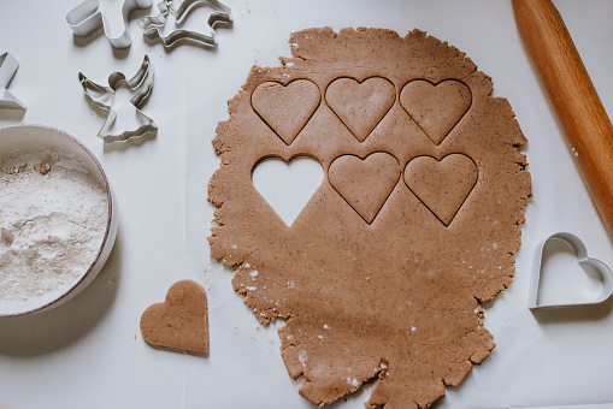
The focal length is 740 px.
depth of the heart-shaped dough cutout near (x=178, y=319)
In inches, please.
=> I'd say 21.8 inches.
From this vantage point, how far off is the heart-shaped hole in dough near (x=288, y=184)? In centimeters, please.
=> It's about 58.2 centimeters away.
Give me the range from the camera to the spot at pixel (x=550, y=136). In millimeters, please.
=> It's roughly 594 millimeters from the lens.
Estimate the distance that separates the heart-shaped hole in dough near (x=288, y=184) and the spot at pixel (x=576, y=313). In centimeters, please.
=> 24.1 centimeters
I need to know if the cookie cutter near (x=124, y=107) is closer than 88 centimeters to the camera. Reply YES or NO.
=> YES.
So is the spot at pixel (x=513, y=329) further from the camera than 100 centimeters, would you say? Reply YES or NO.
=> NO.
